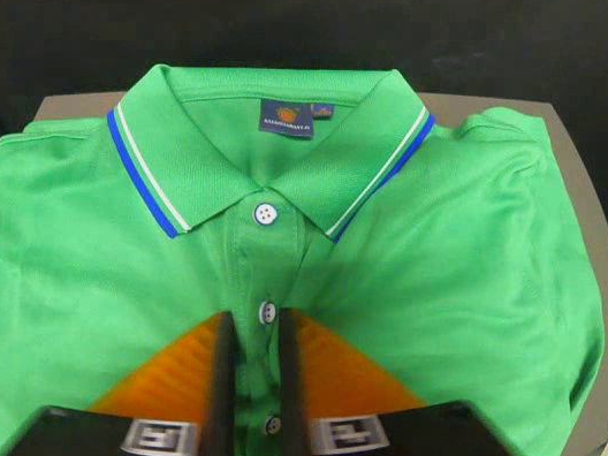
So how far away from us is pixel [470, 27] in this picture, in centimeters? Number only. 54.8
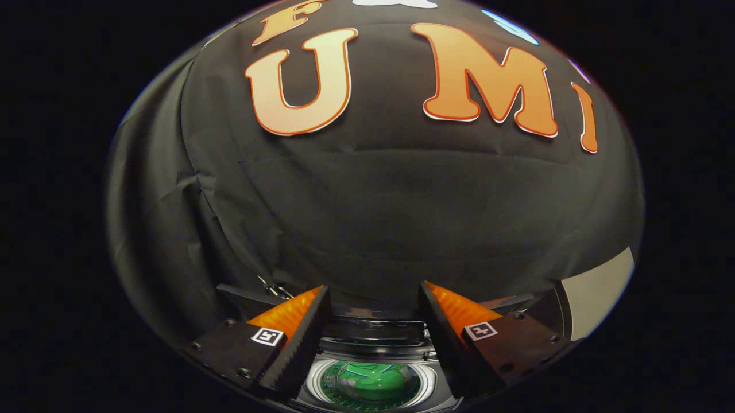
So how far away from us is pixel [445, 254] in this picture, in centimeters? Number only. 54.3
